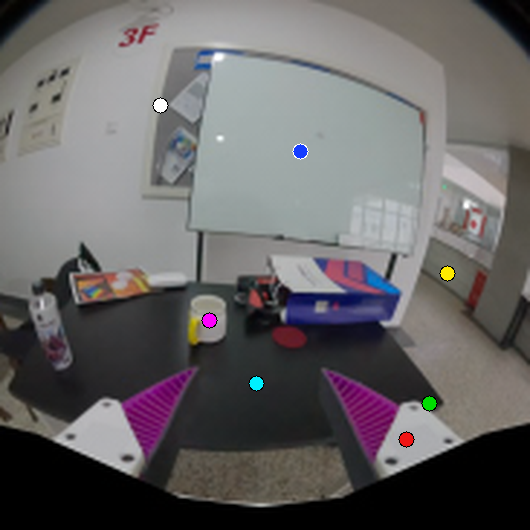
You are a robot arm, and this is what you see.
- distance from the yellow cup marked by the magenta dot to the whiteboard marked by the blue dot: 86.4 centimeters
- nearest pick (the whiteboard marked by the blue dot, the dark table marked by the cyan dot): the dark table
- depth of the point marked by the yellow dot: 383.8 centimeters
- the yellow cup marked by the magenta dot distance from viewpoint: 54.4 centimeters
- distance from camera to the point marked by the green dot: 43.1 centimeters
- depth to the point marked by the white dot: 118.5 centimeters
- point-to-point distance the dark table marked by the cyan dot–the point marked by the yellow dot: 481.7 centimeters
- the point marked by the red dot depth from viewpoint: 6.7 centimeters
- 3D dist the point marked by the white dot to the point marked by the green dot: 179.1 centimeters
